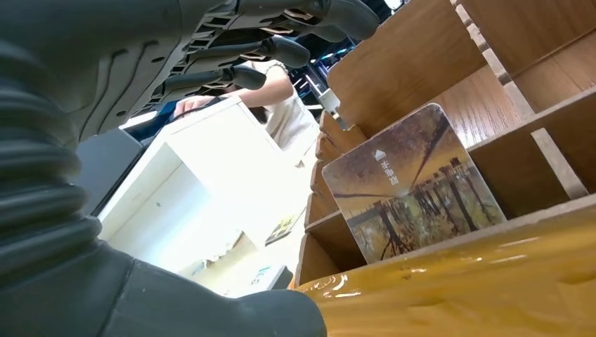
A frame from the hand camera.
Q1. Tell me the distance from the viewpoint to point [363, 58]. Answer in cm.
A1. 19.7 centimetres

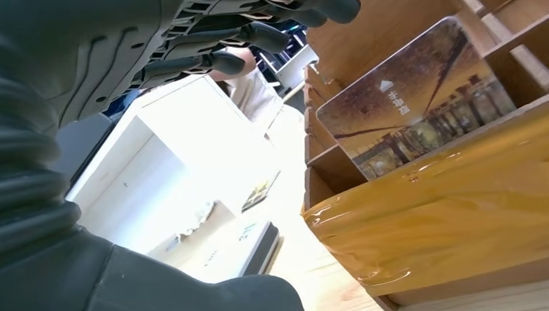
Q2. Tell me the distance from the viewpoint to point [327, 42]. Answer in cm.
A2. 21.9 centimetres

